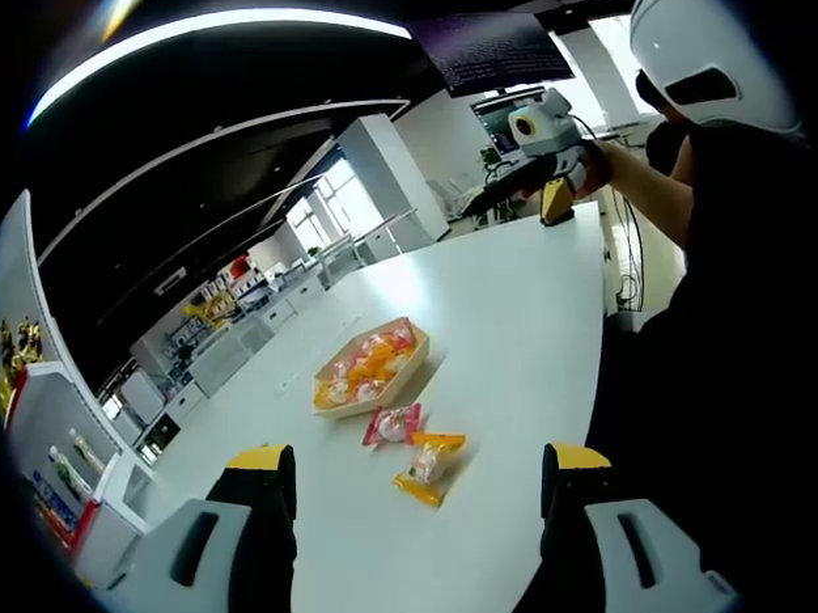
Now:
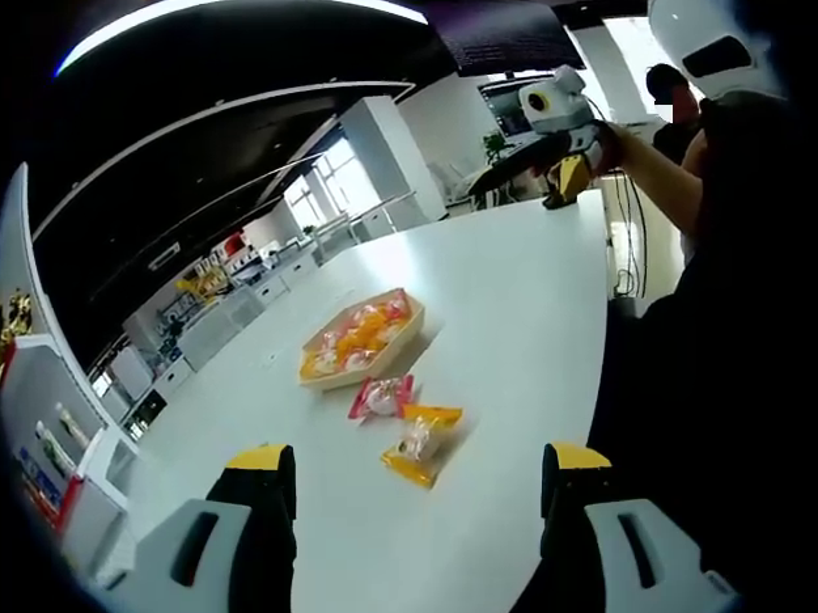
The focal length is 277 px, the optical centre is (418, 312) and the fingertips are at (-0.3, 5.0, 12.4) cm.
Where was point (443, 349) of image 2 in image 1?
[447, 375]
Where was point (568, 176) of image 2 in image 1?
[550, 200]
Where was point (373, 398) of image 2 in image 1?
[384, 427]
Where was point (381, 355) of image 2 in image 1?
[390, 385]
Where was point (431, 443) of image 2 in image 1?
[438, 467]
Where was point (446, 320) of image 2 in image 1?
[450, 348]
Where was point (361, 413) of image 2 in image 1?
[374, 440]
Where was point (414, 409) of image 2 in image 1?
[422, 436]
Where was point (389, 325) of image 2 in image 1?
[396, 355]
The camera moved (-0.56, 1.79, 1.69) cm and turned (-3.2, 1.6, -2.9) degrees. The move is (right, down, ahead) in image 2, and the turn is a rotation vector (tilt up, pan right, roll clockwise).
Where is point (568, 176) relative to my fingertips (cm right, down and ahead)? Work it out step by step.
In image 1: (550, 200)
Lens distortion: too large to triangulate
Depth ≈ 20.1 cm
Right of the camera ≈ 13.6 cm
Down from the camera ≈ -12.3 cm
From the fingertips = (right, down, depth) − fingertips = (13.6, -12.3, 20.1) − (-0.3, 5.0, 12.4) = (13.9, -17.3, 7.7) cm
Would closing now pinch that exact spot? no
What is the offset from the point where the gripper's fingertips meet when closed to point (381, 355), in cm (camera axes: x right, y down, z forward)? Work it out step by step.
In image 1: (390, 385)
Lens distortion: too large to triangulate
Depth ≈ 30.4 cm
Right of the camera = (x − centre x) × depth ÷ focal length = (381 − 418) × 30.4 ÷ 277 = -4.1 cm
Down from the camera = (y − centre y) × depth ÷ focal length = (355 − 312) × 30.4 ÷ 277 = 4.7 cm
From the fingertips = (right, down, depth) − fingertips = (-4.1, 4.7, 30.4) − (-0.3, 5.0, 12.4) = (-3.8, -0.3, 18.0) cm
Would closing now pinch that exact spot? no
